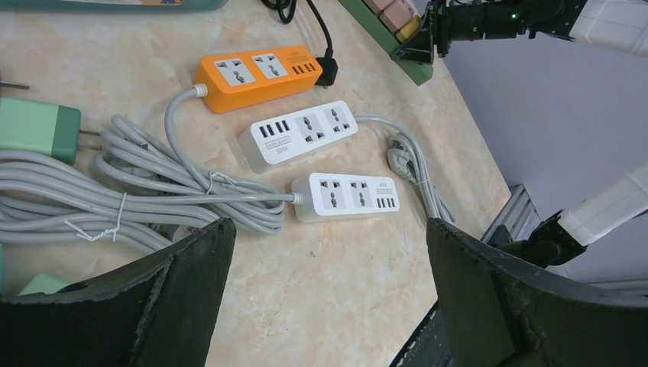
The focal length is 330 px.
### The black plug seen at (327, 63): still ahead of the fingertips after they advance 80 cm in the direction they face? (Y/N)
N.

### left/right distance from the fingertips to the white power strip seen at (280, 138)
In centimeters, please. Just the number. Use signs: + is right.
-5.4

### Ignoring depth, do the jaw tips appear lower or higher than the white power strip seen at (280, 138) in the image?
Lower.

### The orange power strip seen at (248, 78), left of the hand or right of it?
left

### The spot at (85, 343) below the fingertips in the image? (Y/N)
Y.

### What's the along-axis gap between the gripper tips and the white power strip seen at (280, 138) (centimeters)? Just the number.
18.7

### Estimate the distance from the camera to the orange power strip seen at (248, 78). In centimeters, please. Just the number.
34.8

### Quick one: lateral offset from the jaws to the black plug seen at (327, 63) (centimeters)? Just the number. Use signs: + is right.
-0.3

